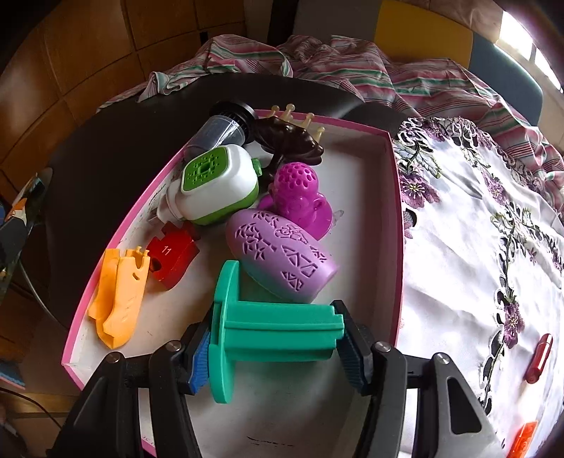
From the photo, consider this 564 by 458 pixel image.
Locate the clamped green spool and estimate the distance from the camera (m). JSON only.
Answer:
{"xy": [275, 331], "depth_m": 0.087}

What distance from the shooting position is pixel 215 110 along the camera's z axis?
0.174m

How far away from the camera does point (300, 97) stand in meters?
0.301

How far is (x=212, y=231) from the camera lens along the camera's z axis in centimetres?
15.7

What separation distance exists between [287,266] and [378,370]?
67mm

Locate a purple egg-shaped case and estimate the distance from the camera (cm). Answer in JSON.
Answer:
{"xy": [282, 261], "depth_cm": 11.2}

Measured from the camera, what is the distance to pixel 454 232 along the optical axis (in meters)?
0.157

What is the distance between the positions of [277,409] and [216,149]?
17.0 cm

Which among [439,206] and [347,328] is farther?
[439,206]

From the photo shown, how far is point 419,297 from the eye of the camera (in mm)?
127

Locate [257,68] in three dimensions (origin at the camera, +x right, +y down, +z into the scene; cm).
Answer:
(-5.3, -48.4, 44.3)

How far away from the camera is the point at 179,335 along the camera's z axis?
12.0 cm

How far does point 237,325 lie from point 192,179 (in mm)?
97

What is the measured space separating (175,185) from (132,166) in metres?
0.168

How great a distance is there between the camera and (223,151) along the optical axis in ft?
0.438

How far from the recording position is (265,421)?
0.092 meters

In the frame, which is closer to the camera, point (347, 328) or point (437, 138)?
point (347, 328)

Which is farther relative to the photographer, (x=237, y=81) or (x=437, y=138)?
(x=237, y=81)

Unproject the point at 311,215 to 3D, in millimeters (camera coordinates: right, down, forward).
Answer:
(22, -20, 141)
